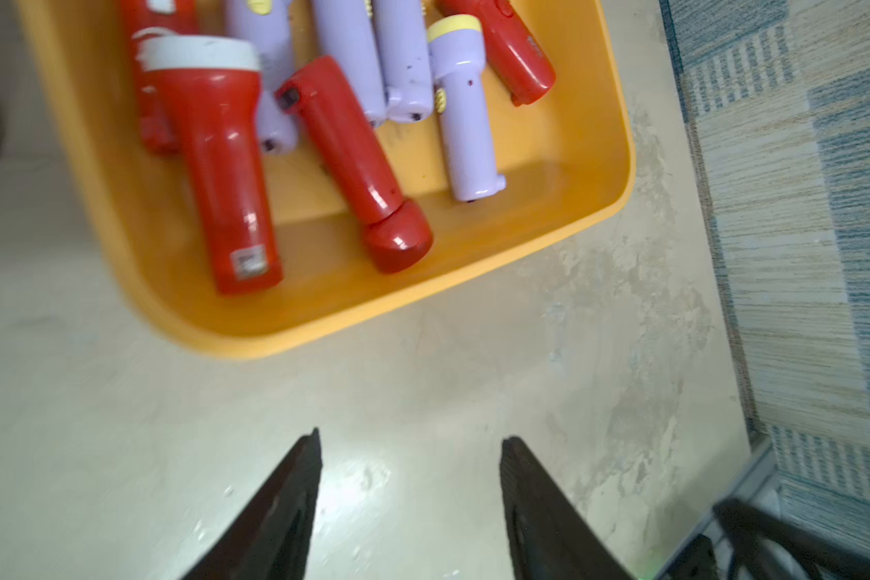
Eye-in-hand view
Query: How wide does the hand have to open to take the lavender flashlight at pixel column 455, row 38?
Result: Somewhere near 4 cm.
